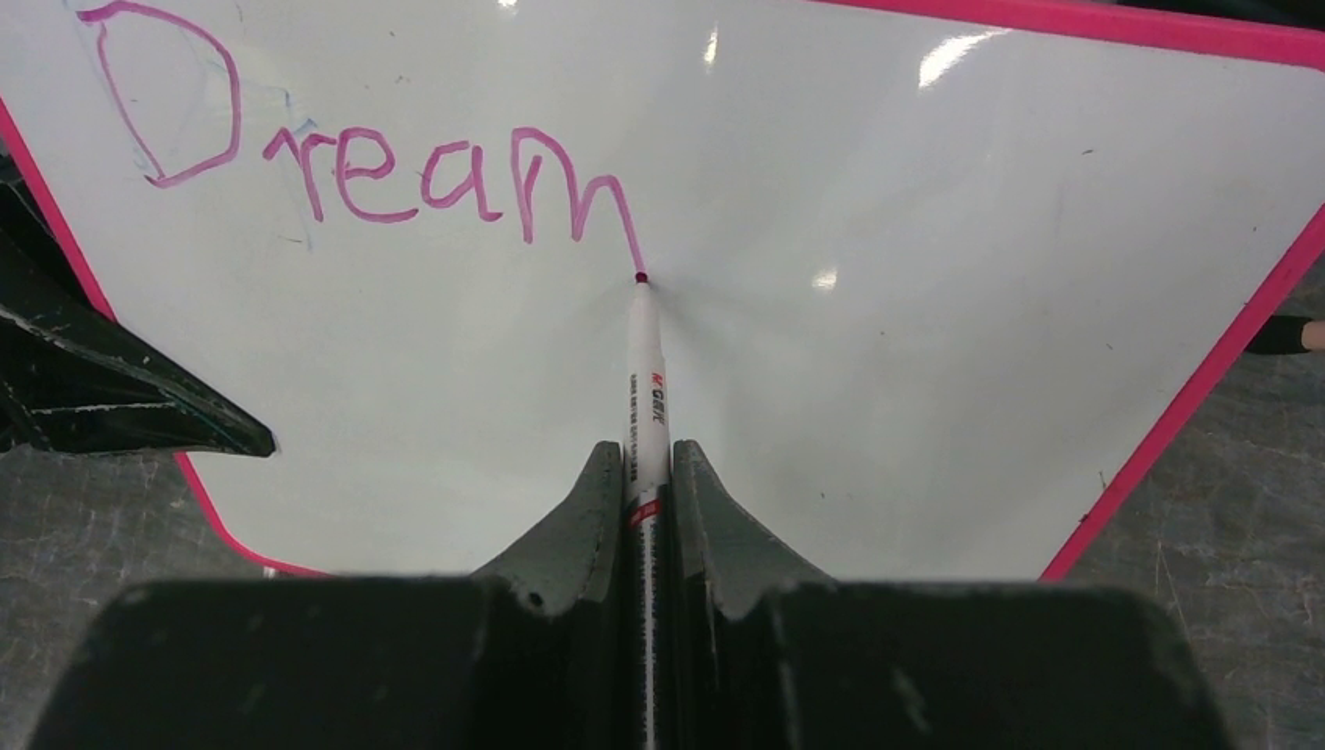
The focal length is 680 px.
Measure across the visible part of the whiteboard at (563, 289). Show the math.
Physical size: about 35.4 cm
Edges: (89, 289), (1286, 289)
Apparent size = 1286 - 89 = 1197 px
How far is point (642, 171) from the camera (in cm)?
16.9
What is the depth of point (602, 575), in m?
0.081
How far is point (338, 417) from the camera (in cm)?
25.0
